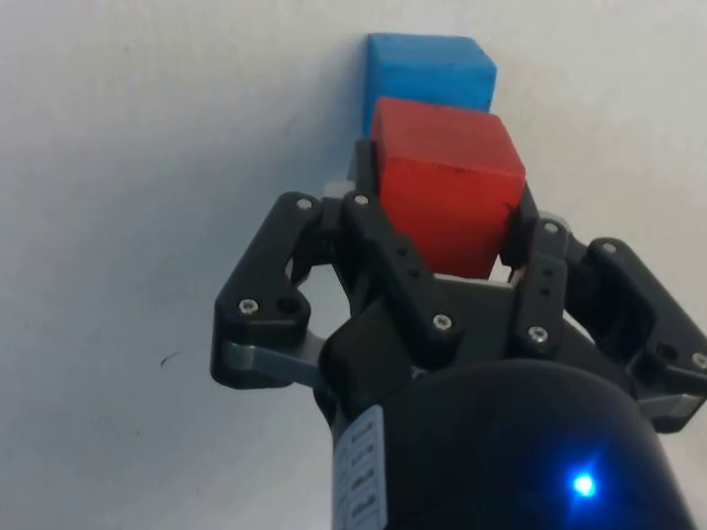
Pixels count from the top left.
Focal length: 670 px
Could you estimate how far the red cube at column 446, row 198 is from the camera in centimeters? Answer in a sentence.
It's 21.1 centimeters away.

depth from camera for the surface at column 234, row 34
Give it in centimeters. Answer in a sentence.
It's roughly 31.5 centimeters from the lens.

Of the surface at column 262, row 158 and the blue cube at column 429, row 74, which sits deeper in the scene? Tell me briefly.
Looks like the surface at column 262, row 158.

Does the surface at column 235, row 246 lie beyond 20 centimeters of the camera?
Yes.

